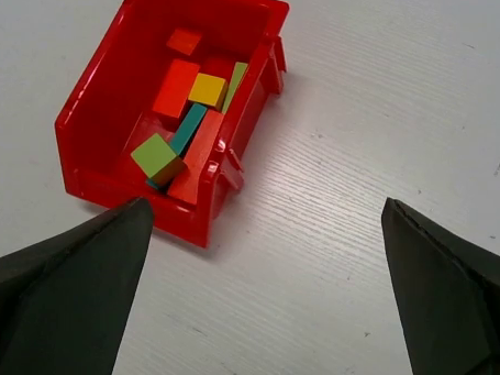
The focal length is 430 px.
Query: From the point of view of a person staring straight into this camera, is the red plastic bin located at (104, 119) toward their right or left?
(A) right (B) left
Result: A
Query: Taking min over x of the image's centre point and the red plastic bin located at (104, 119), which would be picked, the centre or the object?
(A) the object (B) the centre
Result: A
